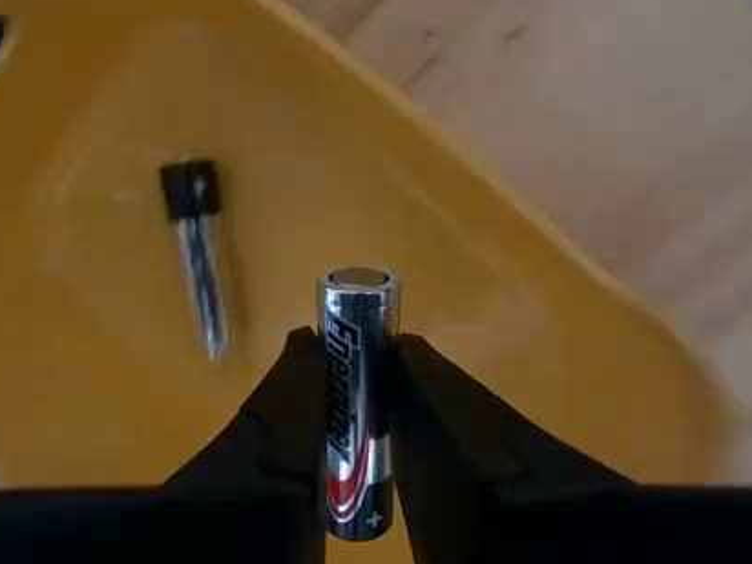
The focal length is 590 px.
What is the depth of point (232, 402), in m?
0.160
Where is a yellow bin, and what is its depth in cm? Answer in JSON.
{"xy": [570, 347], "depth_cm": 14.3}
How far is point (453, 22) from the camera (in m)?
0.135
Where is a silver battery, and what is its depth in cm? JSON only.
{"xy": [358, 406], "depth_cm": 9.5}
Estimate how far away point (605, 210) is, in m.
0.137
